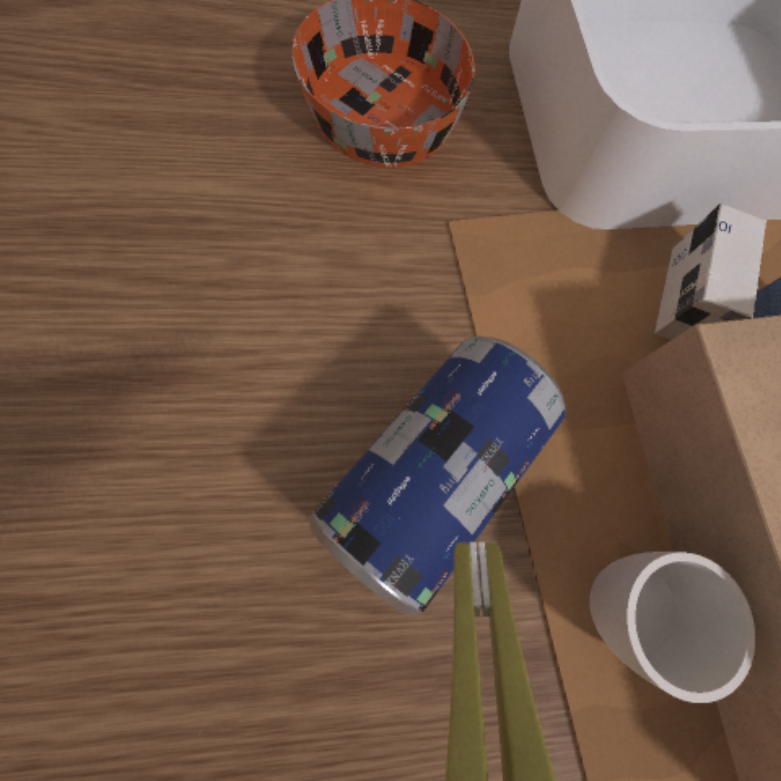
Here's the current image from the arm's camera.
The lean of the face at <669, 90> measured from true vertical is 90 deg.
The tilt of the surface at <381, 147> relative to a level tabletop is 77 deg.
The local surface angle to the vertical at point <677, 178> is 0 deg.
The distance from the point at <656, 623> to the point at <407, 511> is 15.5 cm.
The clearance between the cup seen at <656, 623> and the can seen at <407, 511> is 6.3 cm.
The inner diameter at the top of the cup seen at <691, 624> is 5.1 cm.
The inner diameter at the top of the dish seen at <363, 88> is 11.3 cm.
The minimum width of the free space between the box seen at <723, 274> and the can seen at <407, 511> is 10.4 cm.
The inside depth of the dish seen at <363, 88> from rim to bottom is 3.7 cm.
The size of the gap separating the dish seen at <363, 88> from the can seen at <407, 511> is 14.0 cm.
